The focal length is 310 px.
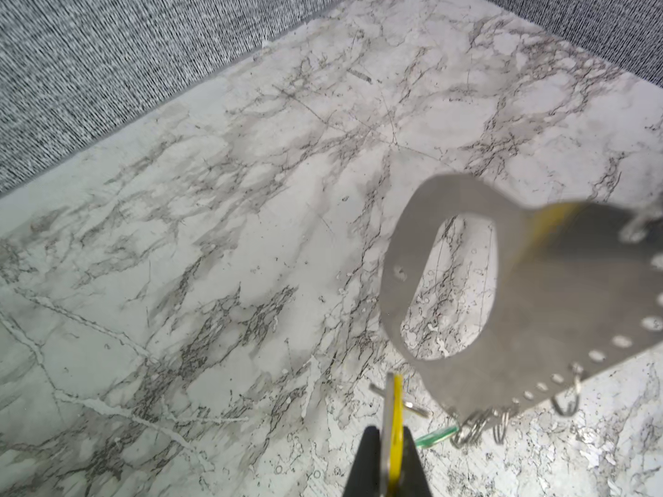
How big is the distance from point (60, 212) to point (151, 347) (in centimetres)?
19.9

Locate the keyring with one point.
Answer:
(527, 318)

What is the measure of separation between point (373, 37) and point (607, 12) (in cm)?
37.6

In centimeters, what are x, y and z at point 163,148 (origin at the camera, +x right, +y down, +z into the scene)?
(-20.0, -11.4, 43.2)

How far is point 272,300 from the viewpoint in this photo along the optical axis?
0.32 meters

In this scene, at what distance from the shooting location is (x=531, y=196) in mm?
334

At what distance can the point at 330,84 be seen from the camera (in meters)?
0.46

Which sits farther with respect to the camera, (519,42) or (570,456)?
(519,42)

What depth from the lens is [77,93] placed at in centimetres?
44.7

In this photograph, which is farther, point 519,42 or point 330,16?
point 330,16

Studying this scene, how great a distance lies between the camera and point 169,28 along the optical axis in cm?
46.7

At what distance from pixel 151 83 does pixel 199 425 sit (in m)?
0.43

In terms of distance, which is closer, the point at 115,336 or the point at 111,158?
the point at 115,336

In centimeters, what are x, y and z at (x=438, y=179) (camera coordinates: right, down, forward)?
(12.9, -7.7, 36.1)

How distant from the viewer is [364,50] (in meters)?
0.49

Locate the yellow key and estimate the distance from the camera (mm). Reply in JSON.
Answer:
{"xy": [397, 403], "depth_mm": 77}

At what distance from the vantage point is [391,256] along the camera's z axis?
1.055ft

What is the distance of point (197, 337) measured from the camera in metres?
0.31

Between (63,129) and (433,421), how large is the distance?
21.07 inches
